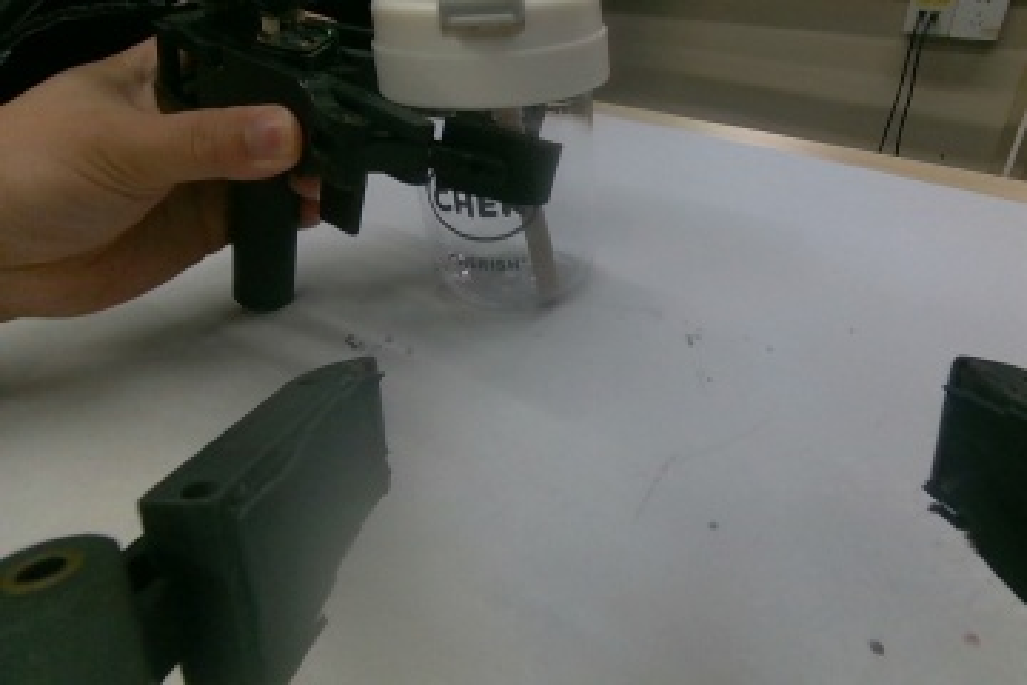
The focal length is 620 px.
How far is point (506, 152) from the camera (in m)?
0.20
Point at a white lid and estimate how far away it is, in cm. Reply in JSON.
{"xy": [477, 61], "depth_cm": 19.0}
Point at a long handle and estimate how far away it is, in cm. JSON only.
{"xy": [263, 198], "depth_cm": 22.9}
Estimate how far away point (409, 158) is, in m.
0.19
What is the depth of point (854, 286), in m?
0.27
